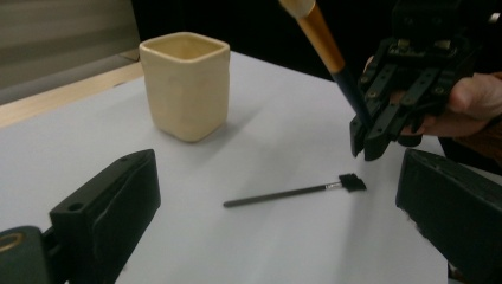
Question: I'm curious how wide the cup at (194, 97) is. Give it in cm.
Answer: 9.8 cm

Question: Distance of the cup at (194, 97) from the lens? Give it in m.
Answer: 0.284 m

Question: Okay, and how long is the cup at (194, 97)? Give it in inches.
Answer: 5.4 in

